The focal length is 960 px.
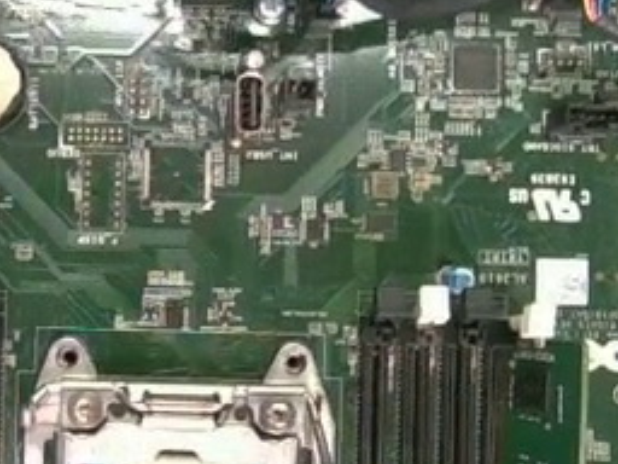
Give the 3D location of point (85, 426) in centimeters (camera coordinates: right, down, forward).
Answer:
(-5.3, 4.6, 22.1)

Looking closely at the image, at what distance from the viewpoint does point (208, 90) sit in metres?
0.240

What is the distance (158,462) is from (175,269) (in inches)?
1.85

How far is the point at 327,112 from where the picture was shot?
245 millimetres

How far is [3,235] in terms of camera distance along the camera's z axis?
0.228m

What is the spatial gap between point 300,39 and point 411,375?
87 millimetres

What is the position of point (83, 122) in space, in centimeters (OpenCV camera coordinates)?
(-5.6, -2.7, 23.4)

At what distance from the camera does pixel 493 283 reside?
0.814 feet

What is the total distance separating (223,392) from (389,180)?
0.217ft

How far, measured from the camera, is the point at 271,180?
24.1 cm

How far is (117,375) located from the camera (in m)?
0.229

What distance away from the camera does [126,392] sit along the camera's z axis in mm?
224

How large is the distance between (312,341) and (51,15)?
10.3cm

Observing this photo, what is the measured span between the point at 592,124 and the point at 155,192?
108 millimetres

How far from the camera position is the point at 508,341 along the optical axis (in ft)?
0.782

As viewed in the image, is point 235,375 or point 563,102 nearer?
point 235,375

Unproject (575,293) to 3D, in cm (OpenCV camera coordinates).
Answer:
(6.5, 1.6, 25.1)

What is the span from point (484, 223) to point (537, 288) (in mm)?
21

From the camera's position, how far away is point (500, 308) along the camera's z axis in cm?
24.2

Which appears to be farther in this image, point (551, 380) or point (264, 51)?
point (264, 51)
